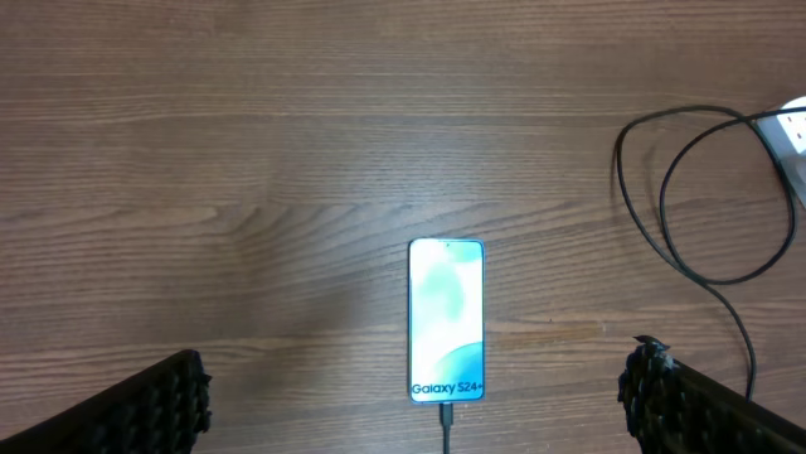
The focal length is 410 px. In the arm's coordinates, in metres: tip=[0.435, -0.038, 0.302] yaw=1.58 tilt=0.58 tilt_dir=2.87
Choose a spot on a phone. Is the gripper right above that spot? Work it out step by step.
Phone: at (446, 260)
Spot straight below the gripper: (344, 293)
Gap right in the picture ≈ 0.099 m
Gap up in the picture ≈ 0.033 m
Picture right, in the arm's axes = (cos(yaw), sin(yaw)) = (cos(1.58), sin(1.58)) = (-0.009, 1.000)
Picture up, in the arm's axes = (-sin(yaw), cos(yaw)) = (-1.000, -0.009)
Move = gap right · picture right + gap up · picture up = 0.099 · (-0.009, 1.000) + 0.033 · (-1.000, -0.009) = (-0.034, 0.099) m
Goal = tip + move = (0.435, -0.038) + (-0.034, 0.099) = (0.401, 0.061) m
Distance to move = √((-0.034)² + 0.099²) = 0.105 m
Lined up (within 0.02 m)? 0.105 ≥ 0.02, so no
